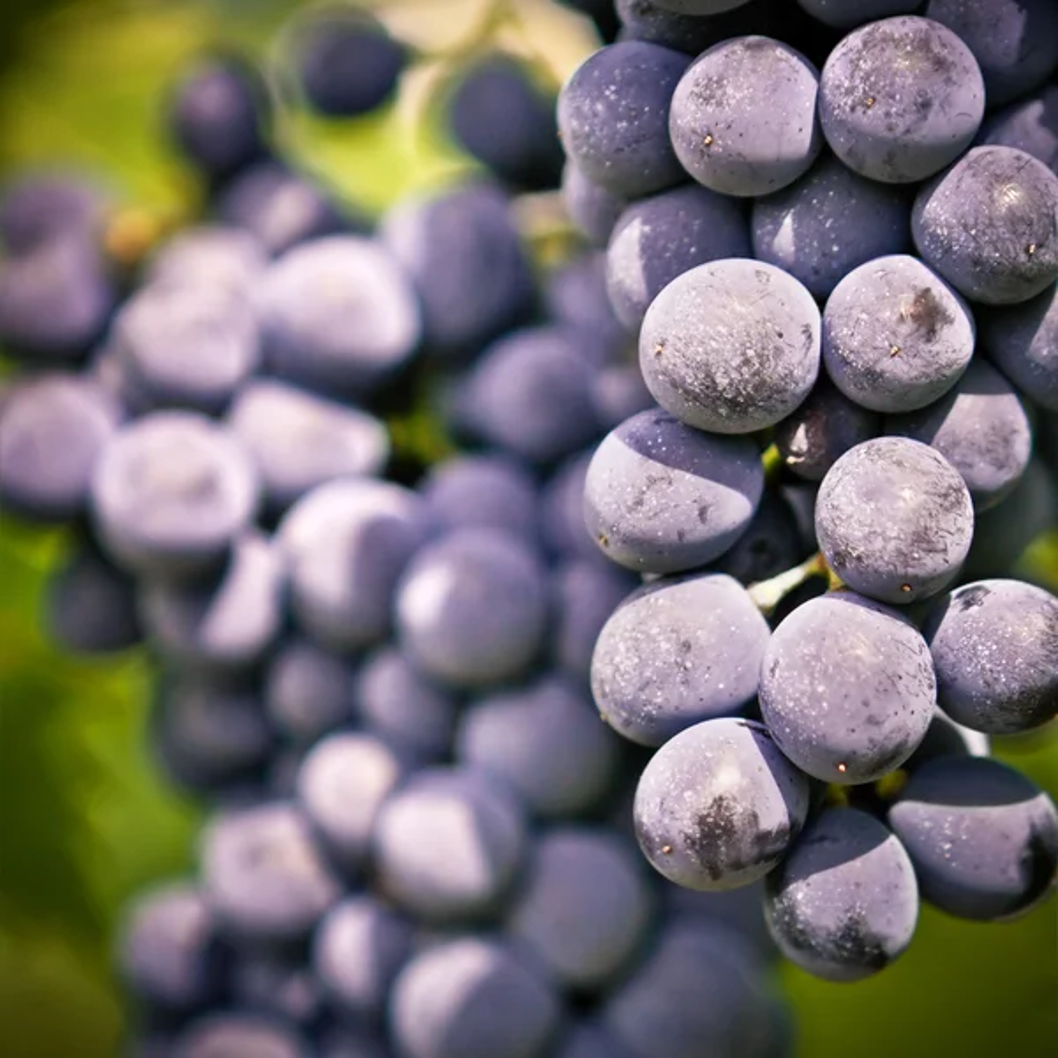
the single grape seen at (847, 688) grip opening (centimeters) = 1.4
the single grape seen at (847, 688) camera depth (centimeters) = 16.0
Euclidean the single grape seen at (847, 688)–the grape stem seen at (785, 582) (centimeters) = 1.9
